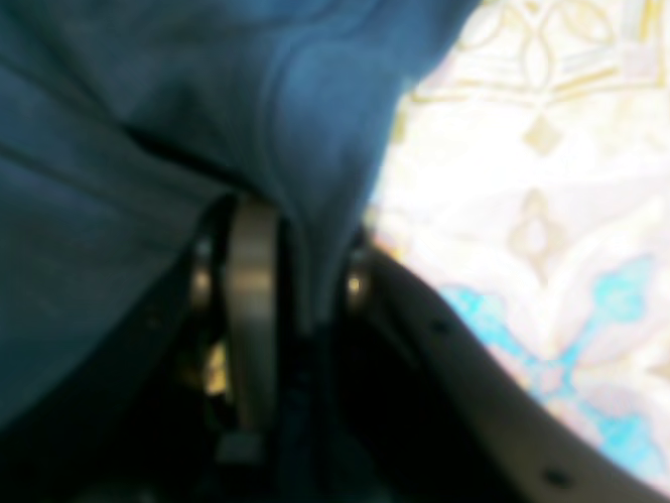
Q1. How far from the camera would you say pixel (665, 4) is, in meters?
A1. 0.122 meters

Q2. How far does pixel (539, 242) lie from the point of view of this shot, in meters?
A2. 0.117 meters

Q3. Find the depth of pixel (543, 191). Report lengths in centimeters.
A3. 11.7 centimeters

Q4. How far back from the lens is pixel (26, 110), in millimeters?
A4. 109 millimeters

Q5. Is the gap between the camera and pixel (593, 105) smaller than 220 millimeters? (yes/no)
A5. Yes

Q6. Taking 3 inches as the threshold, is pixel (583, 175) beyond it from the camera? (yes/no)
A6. Yes

